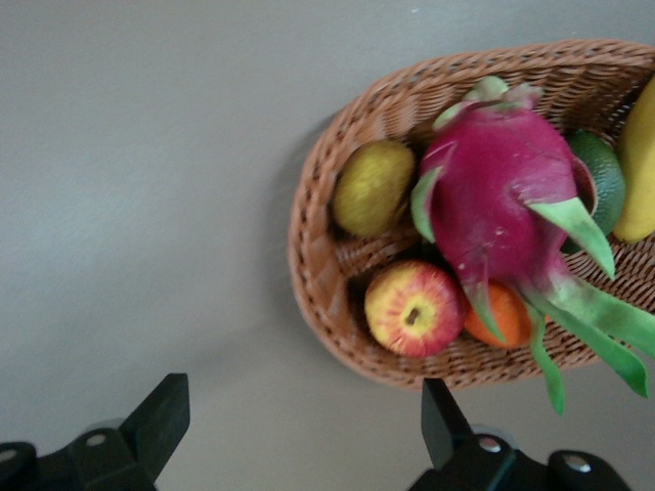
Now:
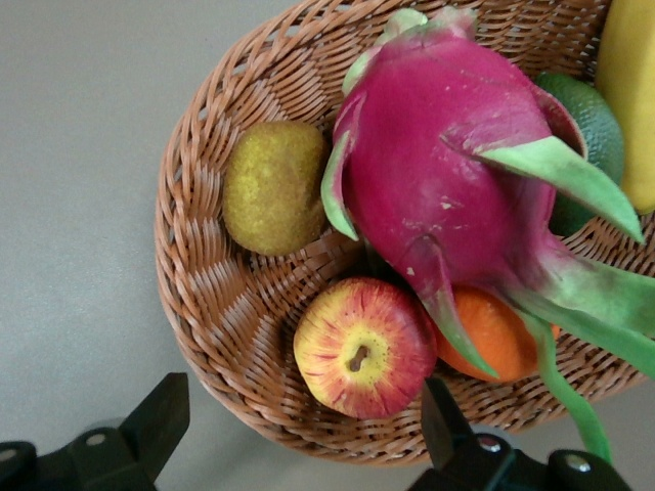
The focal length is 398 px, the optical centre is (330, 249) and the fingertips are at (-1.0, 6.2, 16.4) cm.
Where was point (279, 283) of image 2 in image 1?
[353, 252]
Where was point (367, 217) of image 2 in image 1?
[442, 228]
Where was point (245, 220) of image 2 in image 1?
[353, 212]
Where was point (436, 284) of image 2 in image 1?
[478, 279]
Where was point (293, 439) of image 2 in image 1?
[357, 363]
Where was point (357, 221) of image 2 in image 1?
[435, 229]
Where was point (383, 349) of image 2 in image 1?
[431, 313]
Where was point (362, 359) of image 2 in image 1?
[415, 318]
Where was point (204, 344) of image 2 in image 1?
[311, 291]
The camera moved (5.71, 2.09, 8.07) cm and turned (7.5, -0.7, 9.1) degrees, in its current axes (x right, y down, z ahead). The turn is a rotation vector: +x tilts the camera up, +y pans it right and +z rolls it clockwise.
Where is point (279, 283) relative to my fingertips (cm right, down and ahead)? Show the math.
Match in image 1: (353, 252)
Lens distortion: small
Without the rotation = (353, 252) rotated by (-7.5, 0.7, -9.1) degrees = (362, 300)
Parallax in x = 362 - 279 = 83 px
Pixels from centre = 362 - 330 = 32 px
Depth = (focal length · move right - pixels from centre · move ahead) / parallax = (398 · 5.71 - 32 · 8.07) / 83 = (2272.58 - 258.24) / 83 = 2014.34 / 83 = 24.3 cm
Right of the camera = (x - centre x) · depth / focal length = (279 - 330) · 24.3 / 398 = -3.1 cm
Down from the camera = (y - centre y) · depth / focal length = (283 - 249) · 24.3 / 398 = 2.1 cm
Offset = (right, down, depth) - fingertips = (-3.1, 2.1, 24.3) - (-1.0, 6.2, 16.4) = (-2.1, -4.1, 7.9) cm
Between the fingers? no
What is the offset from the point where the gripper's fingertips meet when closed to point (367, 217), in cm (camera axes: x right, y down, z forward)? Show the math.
Match in image 1: (442, 228)
Lens distortion: small
Without the rotation = (442, 228) rotated by (-7.5, 0.7, -9.1) degrees = (446, 262)
Parallax in x = 446 - 367 = 79 px
Pixels from centre = 446 - 330 = 116 px
Depth = (focal length · move right - pixels from centre · move ahead) / parallax = (398 · 5.71 - 116 · 8.07) / 79 = (2272.58 - 936.12) / 79 = 1336.46 / 79 = 16.9 cm
Right of the camera = (x - centre x) · depth / focal length = (367 - 330) · 16.9 / 398 = 1.6 cm
Down from the camera = (y - centre y) · depth / focal length = (217 - 249) · 16.9 / 398 = -1.4 cm
Offset = (right, down, depth) - fingertips = (1.6, -1.4, 16.9) - (-1.0, 6.2, 16.4) = (2.6, -7.6, 0.5) cm
Between the fingers? no
